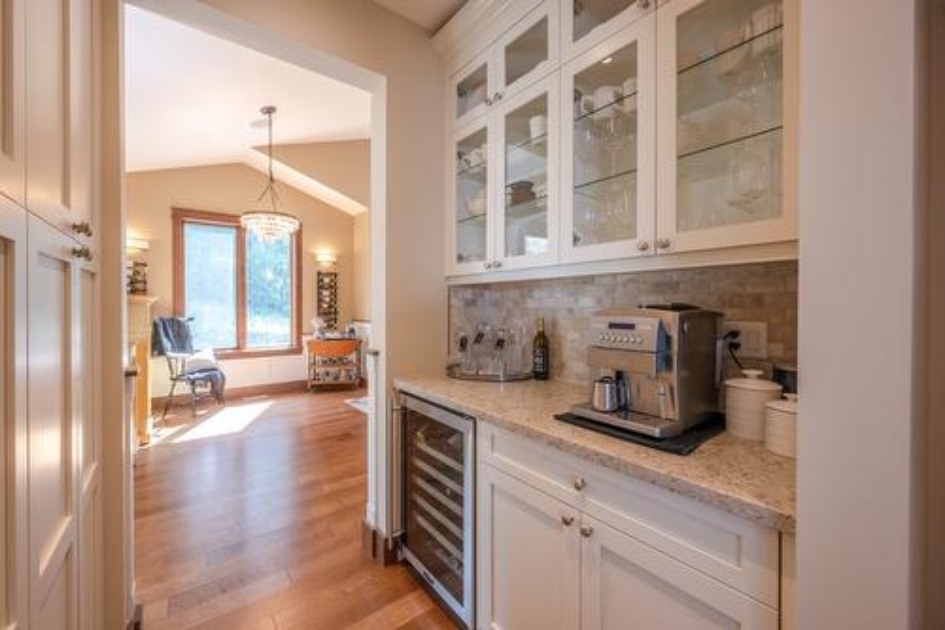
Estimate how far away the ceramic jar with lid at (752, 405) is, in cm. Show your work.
Edges: (753, 369), (753, 441)
True span ≈ 20.0 cm
Span in the image = 441 - 369 = 72 px
Focal length ≈ 410 px
Distance from the camera = focal length * true span / span in the image = 410 * 20.0 / 72 = 113.9 cm
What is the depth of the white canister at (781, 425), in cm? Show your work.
Edges: (783, 394), (782, 456)
True span ≈ 15.4 cm
Span in the image = sqrt((783 - 782)^2 + (456 - 394)^2) = 62 px
Distance from the camera = focal length * true span / span in the image = 410 * 15.4 / 62 = 101.8 cm
